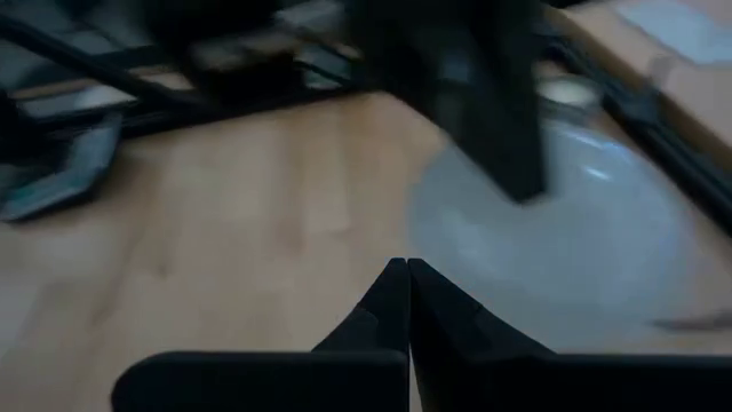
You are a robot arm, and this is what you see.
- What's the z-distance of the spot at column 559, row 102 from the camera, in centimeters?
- about 37.5cm
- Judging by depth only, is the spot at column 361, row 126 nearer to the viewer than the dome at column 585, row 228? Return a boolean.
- false
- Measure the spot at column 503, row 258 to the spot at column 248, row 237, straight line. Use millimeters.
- about 232mm
